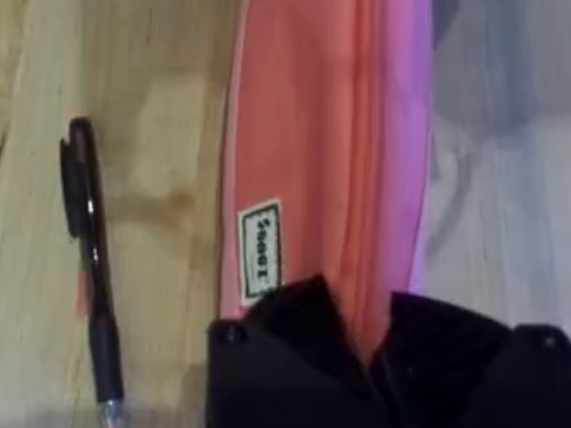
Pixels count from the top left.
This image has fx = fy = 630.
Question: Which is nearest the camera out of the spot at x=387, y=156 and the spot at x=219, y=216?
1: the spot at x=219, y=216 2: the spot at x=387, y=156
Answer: 2

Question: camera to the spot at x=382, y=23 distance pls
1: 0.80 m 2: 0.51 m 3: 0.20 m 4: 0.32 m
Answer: 3

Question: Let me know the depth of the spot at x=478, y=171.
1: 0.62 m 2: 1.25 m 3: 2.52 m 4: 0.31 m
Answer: 4

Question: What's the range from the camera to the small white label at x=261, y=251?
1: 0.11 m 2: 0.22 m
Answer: 2

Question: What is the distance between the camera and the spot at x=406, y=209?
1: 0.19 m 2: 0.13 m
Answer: 1

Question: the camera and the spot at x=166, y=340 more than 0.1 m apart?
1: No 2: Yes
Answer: 2

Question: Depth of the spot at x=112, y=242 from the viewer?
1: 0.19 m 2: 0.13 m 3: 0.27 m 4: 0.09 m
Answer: 3

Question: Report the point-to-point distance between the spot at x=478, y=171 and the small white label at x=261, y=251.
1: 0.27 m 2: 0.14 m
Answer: 2

